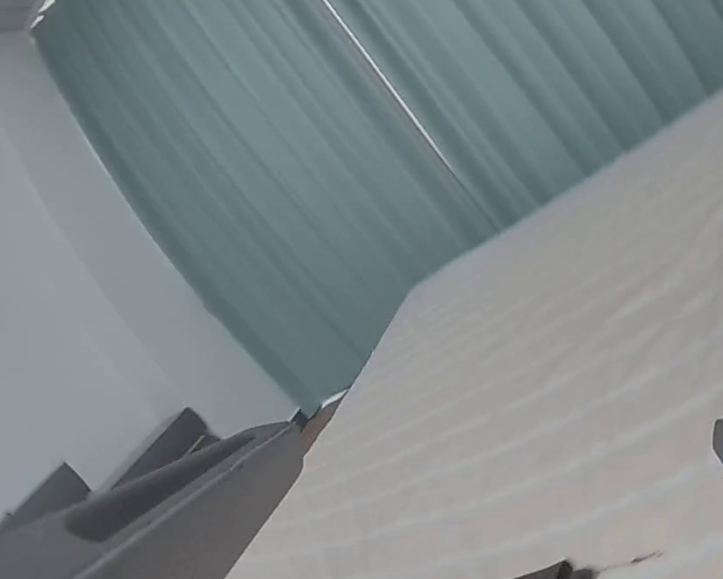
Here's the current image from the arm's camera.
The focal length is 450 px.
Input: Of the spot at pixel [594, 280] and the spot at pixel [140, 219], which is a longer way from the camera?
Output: The spot at pixel [140, 219].
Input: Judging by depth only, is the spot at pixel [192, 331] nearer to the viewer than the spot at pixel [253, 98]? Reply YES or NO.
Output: NO.
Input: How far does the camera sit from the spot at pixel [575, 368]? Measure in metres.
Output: About 0.59 metres.
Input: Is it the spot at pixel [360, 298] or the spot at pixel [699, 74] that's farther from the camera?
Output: The spot at pixel [360, 298].
